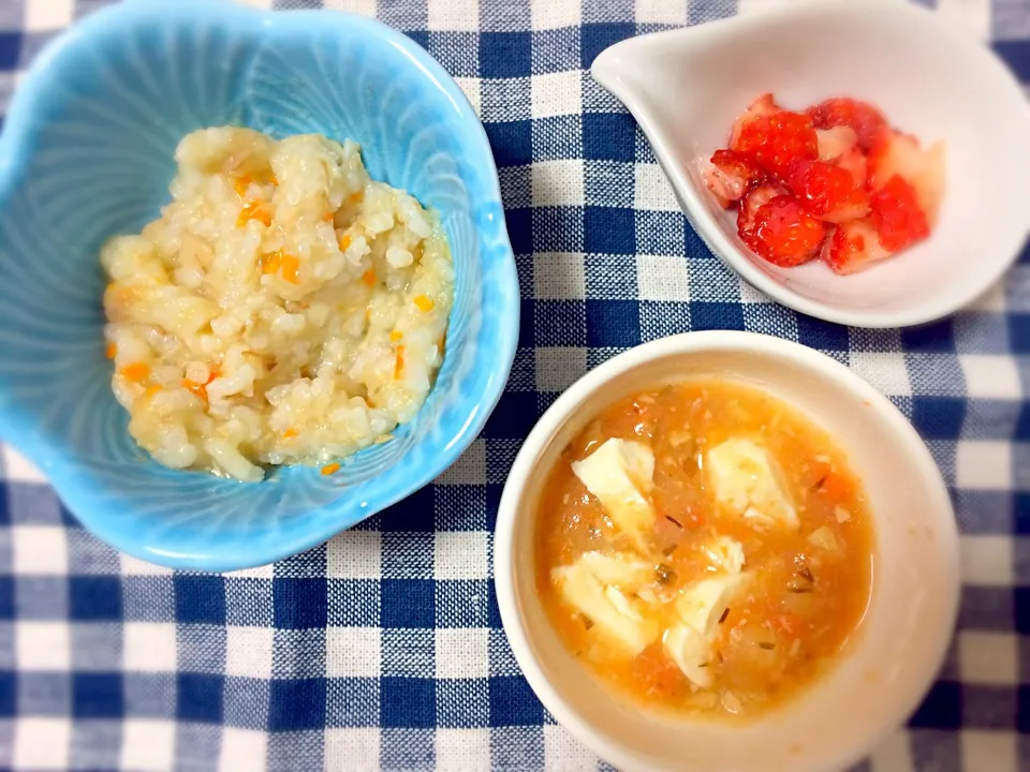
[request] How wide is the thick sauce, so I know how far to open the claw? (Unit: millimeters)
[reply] roughly 68 mm
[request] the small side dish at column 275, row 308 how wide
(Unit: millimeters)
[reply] 72 mm
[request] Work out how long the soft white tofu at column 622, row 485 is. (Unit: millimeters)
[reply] Around 23 mm long.
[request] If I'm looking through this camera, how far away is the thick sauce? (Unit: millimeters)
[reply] Its depth is about 212 mm.
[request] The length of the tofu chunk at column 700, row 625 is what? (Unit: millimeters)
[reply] I'd guess 20 mm.
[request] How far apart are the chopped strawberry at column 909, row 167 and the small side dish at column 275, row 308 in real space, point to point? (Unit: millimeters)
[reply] Best guess: 140 mm.
